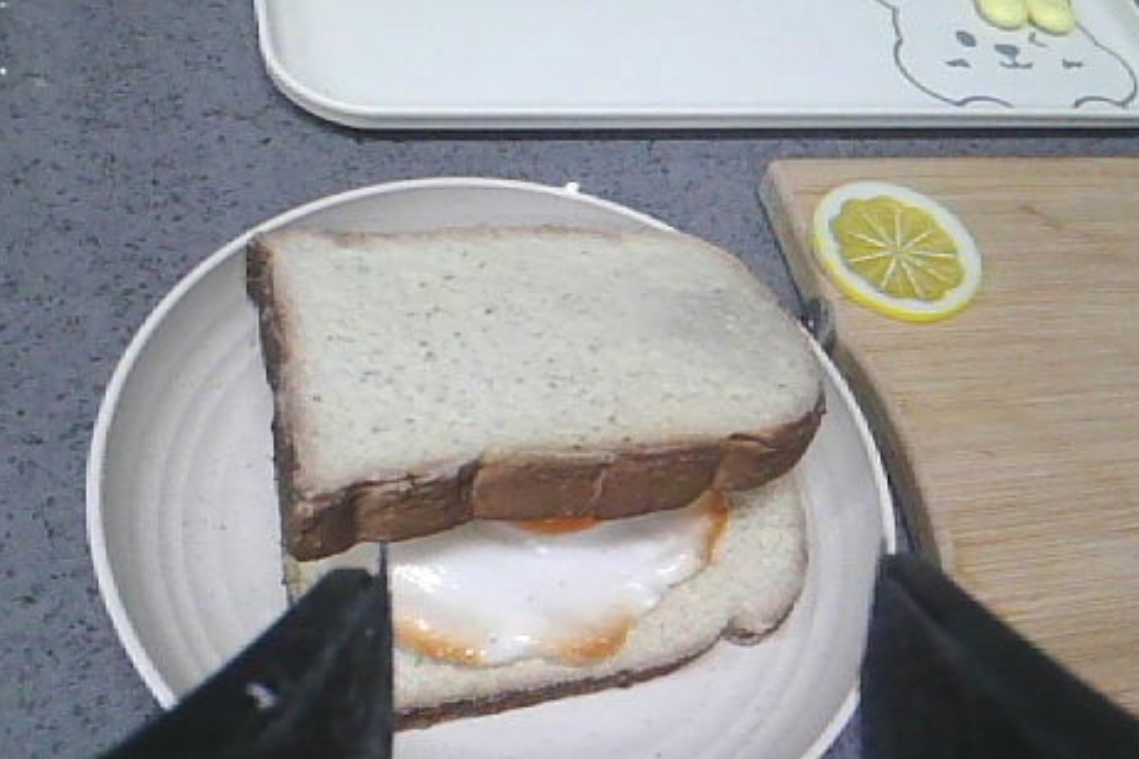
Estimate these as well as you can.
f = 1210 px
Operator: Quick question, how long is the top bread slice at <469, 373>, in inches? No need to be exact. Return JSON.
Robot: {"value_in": 5}
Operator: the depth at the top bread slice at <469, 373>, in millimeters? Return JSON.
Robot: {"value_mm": 287}
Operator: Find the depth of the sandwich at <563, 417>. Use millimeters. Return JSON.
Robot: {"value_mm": 283}
